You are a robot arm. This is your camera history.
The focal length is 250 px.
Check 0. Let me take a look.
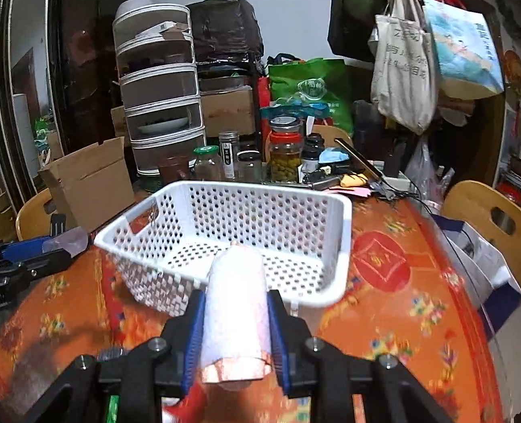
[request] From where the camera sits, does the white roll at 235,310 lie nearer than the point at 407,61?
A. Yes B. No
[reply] A.
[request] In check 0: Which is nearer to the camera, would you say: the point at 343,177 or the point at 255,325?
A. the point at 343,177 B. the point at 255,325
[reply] B.
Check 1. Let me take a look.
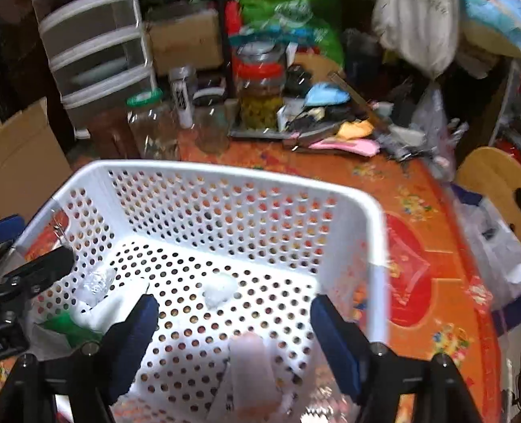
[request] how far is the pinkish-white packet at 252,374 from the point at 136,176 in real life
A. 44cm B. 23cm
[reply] B.
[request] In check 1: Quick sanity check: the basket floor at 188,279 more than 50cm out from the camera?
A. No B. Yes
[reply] A.
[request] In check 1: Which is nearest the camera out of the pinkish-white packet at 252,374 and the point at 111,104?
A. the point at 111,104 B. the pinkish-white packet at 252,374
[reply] B.
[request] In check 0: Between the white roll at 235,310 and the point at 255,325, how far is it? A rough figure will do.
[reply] 1cm
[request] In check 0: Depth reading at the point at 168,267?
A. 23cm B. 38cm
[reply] A.
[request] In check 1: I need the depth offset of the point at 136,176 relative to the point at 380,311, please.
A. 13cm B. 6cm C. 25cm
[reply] A.
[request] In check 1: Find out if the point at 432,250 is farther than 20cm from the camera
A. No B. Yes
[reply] B.
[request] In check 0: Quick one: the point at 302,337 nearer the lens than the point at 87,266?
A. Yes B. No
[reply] A.
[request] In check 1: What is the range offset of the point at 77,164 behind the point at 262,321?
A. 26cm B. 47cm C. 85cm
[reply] A.
